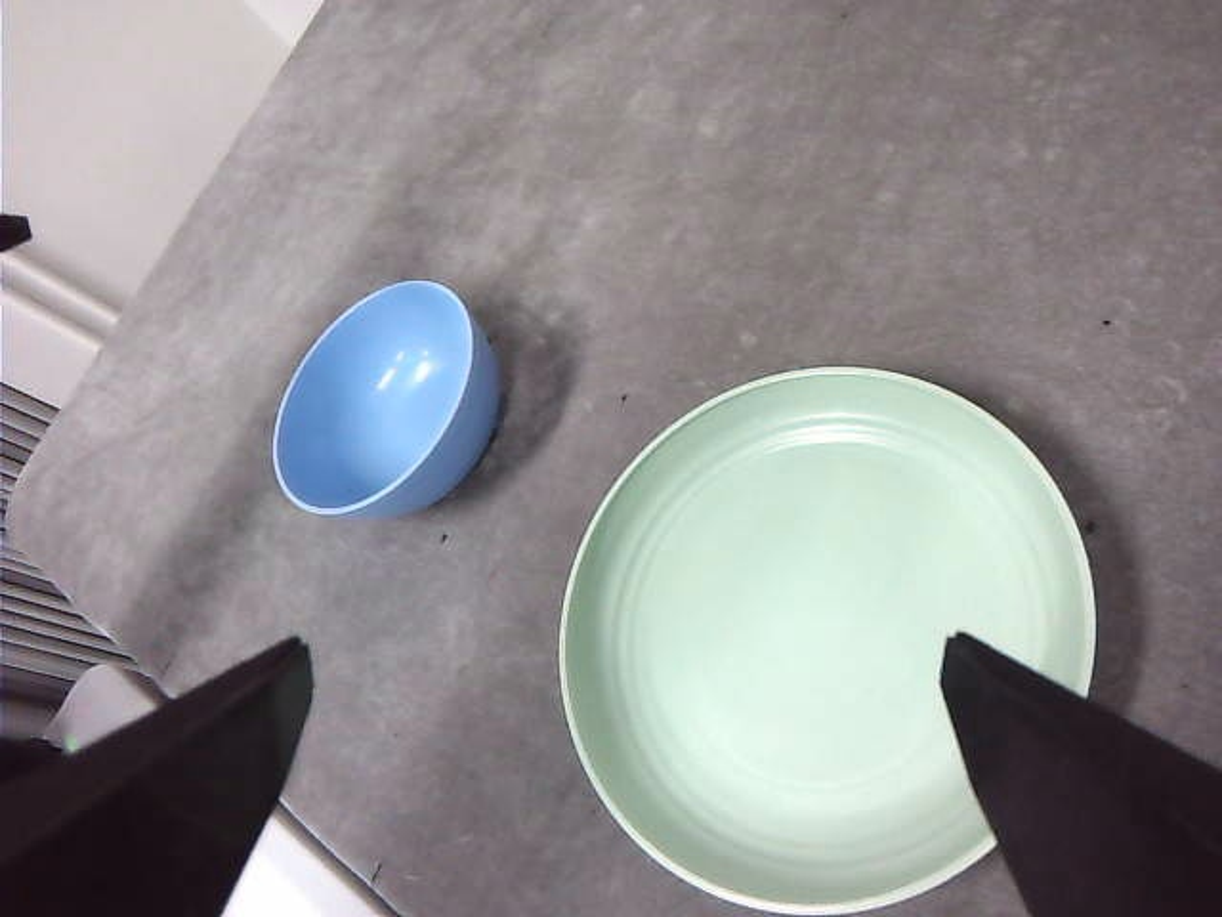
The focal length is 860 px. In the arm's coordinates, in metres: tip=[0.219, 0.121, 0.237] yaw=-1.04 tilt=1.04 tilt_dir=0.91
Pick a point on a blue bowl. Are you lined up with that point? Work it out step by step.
Blue bowl: pixel (388, 405)
Going straight down, the gripper lands at: (960, 845)
Offset right in the image ≈ -0.272 m
Offset up in the image ≈ 0.250 m
Image right, in the arm's axes = (cos(yaw), sin(yaw)) = (cos(-1.04), sin(-1.04)) = (0.506, -0.862)
Image up, in the arm's axes = (-sin(yaw), cos(yaw)) = (0.862, 0.506)
Move = offset right * image right + offset up * image up = -0.272 * (0.506, -0.862) + 0.250 * (0.862, 0.506) = (0.078, 0.361) m
Goal = tip + move = (0.219, 0.121) + (0.078, 0.361) = (0.297, 0.482) m
Length of the move = sqrt(0.078^2 + 0.361^2) = 0.369 m
Lined up (within 0.02 m)? 0.369 >= 0.02, so no
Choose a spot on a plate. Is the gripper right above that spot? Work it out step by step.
Plate: pixel (778, 572)
Going straight down, the gripper lands at: (960, 845)
Offset right in the image ≈ -0.052 m
Offset up in the image ≈ 0.103 m
Image right, in the arm's axes = (cos(yaw), sin(yaw)) = (cos(-1.04), sin(-1.04)) = (0.506, -0.862)
Image up, in the arm's axes = (-sin(yaw), cos(yaw)) = (0.862, 0.506)
Move = offset right * image right + offset up * image up = -0.052 * (0.506, -0.862) + 0.103 * (0.862, 0.506) = (0.062, 0.097) m
Goal = tip + move = (0.219, 0.121) + (0.062, 0.097) = (0.281, 0.218) m
Length of the move = sqrt(0.062^2 + 0.097^2) = 0.115 m
Lined up (within 0.02 m)? 0.115 >= 0.02, so no
